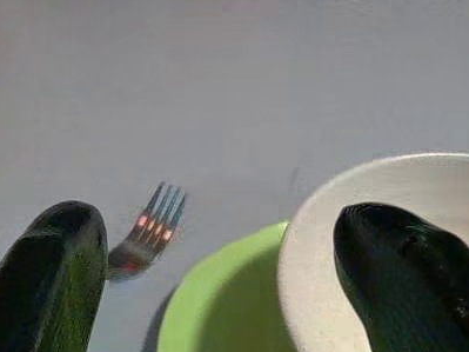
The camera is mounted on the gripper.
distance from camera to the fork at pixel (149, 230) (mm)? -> approximately 268 millimetres
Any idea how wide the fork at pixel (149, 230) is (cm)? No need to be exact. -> approximately 2 centimetres
